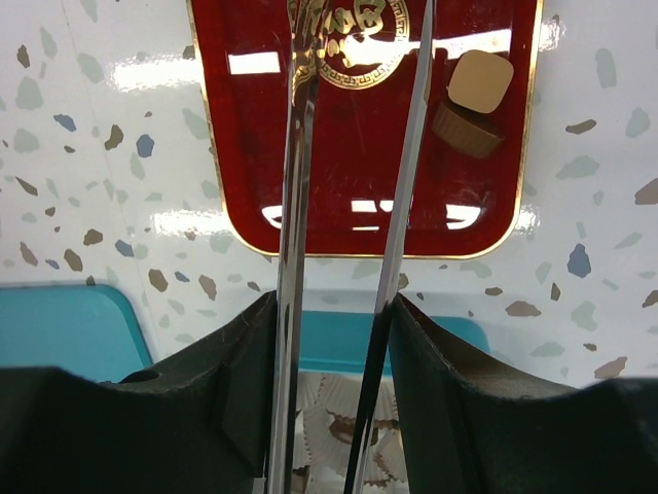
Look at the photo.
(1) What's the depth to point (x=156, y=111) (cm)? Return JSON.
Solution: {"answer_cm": 24.8}
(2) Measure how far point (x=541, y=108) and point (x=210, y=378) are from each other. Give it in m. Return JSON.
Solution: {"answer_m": 0.212}
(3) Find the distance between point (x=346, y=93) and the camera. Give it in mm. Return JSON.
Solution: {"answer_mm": 221}
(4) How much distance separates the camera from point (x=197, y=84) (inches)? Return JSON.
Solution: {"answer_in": 9.3}
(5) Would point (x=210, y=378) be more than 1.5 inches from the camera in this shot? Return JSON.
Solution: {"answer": true}
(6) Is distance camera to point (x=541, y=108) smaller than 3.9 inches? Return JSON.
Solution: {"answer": false}
